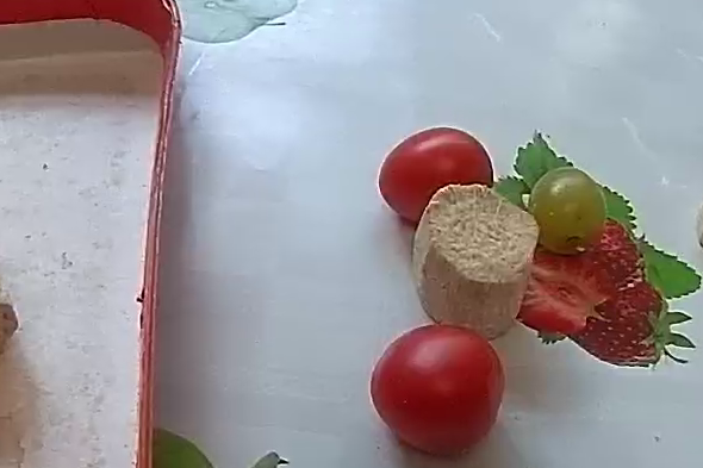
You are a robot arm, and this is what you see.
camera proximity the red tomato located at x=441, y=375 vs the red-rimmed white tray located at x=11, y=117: the red tomato
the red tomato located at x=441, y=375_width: 3.2 centimeters
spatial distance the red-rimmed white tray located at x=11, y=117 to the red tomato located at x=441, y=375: 18.0 centimeters
